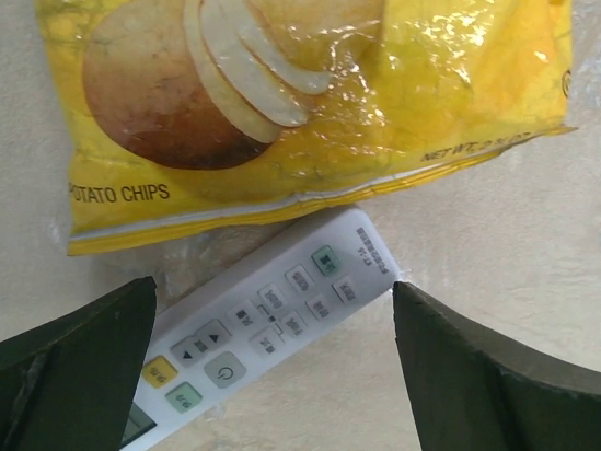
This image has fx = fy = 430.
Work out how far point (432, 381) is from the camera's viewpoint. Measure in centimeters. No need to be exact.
Around 11 cm.
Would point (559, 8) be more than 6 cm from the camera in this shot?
Yes.
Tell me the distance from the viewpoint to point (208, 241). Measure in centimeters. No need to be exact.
Around 16 cm.
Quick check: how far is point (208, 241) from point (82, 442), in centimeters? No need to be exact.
Around 7 cm.
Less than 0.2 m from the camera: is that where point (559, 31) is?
Yes.
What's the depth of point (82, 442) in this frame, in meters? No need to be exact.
Around 0.10 m.
